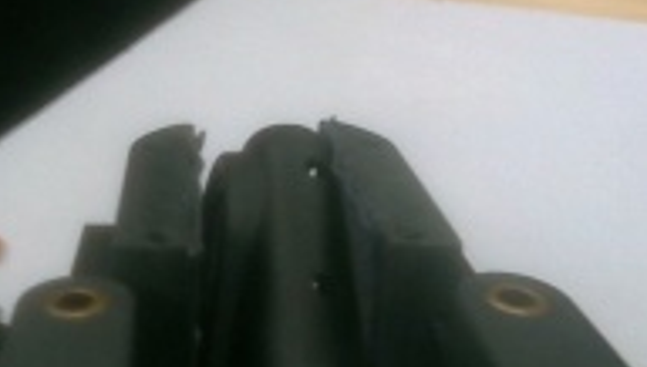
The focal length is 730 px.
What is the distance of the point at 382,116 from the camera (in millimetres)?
397

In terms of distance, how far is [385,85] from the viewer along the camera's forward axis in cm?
41.9

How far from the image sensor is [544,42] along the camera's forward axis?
414 mm

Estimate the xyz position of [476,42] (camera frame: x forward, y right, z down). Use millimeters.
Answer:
(430, 84, -80)

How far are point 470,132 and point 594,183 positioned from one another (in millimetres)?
65

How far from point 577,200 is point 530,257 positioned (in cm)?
3.6

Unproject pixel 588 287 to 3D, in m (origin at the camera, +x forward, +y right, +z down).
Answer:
(0.287, 0.093, 0.037)

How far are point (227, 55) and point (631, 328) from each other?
0.308 metres

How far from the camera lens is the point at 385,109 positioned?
1.320 feet

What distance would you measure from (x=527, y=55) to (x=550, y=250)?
14.1cm

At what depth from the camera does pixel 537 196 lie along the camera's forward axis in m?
0.328

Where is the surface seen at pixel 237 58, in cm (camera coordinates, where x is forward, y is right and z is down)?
(48.6, -5.8, -8.4)

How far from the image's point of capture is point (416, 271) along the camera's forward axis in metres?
0.078

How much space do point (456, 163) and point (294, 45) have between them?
0.168 metres

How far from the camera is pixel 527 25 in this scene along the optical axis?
43.1 cm

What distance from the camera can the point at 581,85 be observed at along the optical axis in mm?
377

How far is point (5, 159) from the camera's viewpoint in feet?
1.510
